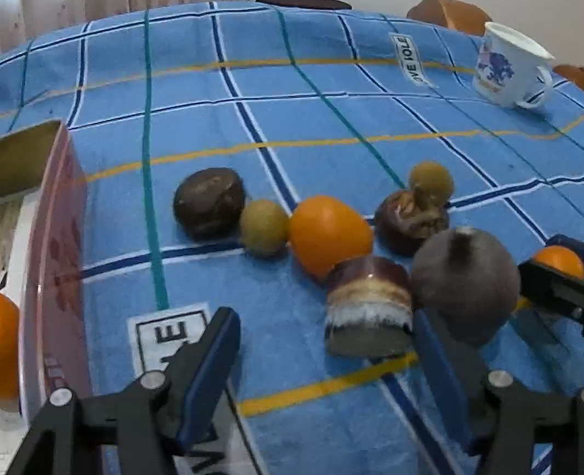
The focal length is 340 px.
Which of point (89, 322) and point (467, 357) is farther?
point (89, 322)

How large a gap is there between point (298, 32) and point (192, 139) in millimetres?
209

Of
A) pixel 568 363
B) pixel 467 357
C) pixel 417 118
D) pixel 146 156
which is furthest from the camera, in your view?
pixel 417 118

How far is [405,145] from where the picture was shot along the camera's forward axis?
242 mm

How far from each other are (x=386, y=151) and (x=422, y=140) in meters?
0.04

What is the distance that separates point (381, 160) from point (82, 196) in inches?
7.88

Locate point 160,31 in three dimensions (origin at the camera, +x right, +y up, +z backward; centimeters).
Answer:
(-15.0, 22.2, -29.7)

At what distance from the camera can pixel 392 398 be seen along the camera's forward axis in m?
0.12

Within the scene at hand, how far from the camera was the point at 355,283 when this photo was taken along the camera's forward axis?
4.71 inches

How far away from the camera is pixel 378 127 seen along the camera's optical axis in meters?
0.26

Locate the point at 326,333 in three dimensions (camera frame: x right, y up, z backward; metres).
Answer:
(0.012, -0.036, -0.121)

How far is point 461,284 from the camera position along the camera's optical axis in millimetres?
114

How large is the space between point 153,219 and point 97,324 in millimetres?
66

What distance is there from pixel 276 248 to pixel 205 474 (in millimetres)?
101

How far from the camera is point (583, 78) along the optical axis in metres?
1.50

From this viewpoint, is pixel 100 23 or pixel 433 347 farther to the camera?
pixel 100 23

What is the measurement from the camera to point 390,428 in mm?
108

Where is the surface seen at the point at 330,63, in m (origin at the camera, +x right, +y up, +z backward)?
(0.040, 0.195, -0.340)

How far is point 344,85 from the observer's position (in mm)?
309

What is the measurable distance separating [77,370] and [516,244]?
9.61 inches

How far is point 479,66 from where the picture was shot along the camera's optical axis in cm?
35.4

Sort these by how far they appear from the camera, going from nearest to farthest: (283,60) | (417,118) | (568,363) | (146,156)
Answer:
1. (568,363)
2. (146,156)
3. (417,118)
4. (283,60)

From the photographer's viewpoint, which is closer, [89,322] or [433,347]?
[433,347]
